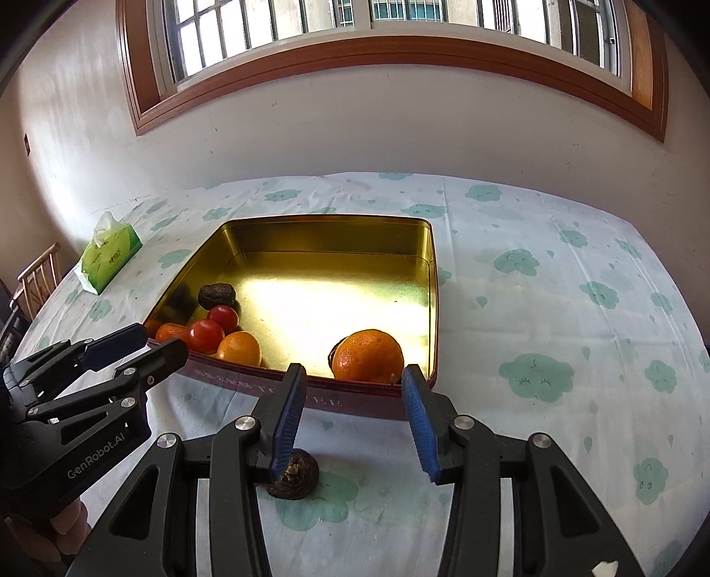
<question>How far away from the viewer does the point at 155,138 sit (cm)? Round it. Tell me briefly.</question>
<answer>The depth of the point at 155,138 is 60 cm.</answer>
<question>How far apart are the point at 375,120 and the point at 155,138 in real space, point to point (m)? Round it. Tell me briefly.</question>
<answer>Measured point to point, the point at 375,120 and the point at 155,138 are 0.72 m apart.</answer>
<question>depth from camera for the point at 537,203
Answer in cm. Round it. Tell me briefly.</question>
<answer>From the lens, the point at 537,203 is about 37 cm away.</answer>
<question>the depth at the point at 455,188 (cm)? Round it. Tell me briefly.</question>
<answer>From the viewpoint of this photo, the point at 455,188 is 40 cm away.</answer>
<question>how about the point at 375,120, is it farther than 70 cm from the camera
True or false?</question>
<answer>false</answer>
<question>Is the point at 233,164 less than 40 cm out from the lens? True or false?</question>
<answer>false</answer>
